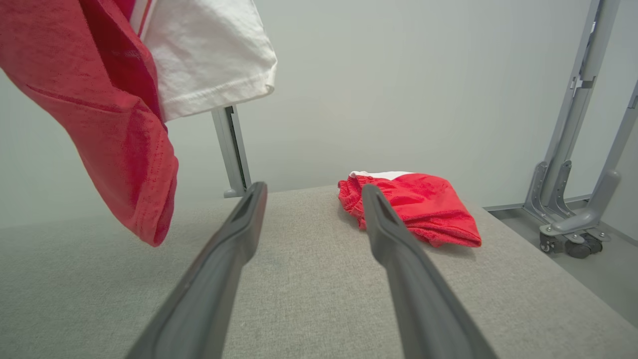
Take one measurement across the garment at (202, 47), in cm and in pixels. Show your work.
Physical size ≈ 9.4 cm
Edge pixels: (154, 59), (264, 32)
Apparent size = √((264 − 154)² + (59 − 32)²) = 113 px
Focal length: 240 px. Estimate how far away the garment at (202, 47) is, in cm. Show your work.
Depth = focal length × physical size ÷ apparent size = 240 × 9.4 ÷ 113 = 20.0 cm
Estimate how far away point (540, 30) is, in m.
0.616
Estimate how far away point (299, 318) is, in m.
0.219
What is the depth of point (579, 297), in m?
0.219
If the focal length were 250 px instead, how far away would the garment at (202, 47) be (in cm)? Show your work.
Depth = focal length × physical size ÷ apparent size = 250 × 9.4 ÷ 113 = 20.8 cm
